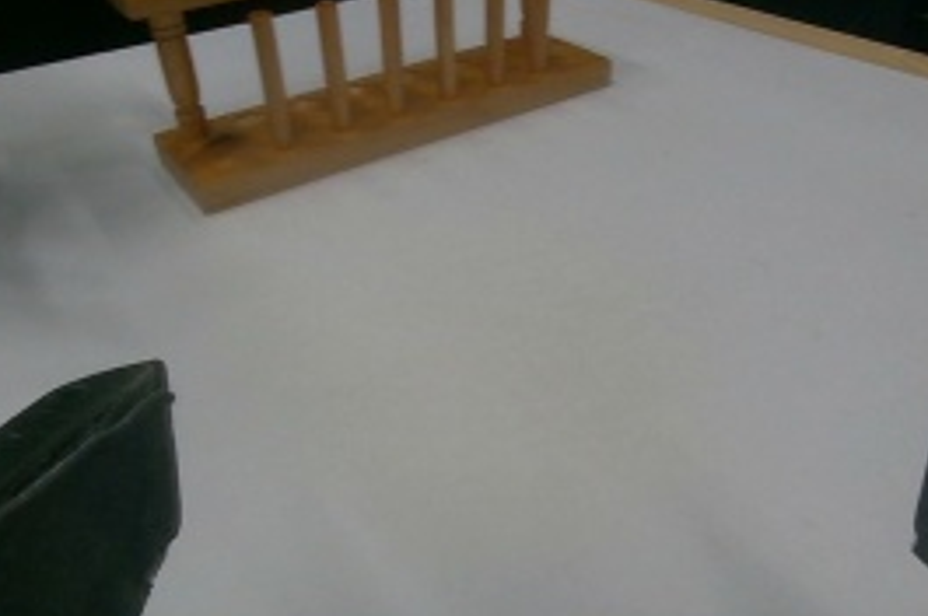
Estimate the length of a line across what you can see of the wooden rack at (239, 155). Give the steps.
True size ≈ 20.1 cm
Edges: (170, 93), (548, 4)
Apparent size = √((548 - 170)² + (93 - 4)²) = 388 px
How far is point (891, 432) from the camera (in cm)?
22.0
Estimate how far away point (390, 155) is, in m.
0.372
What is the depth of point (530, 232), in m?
0.313
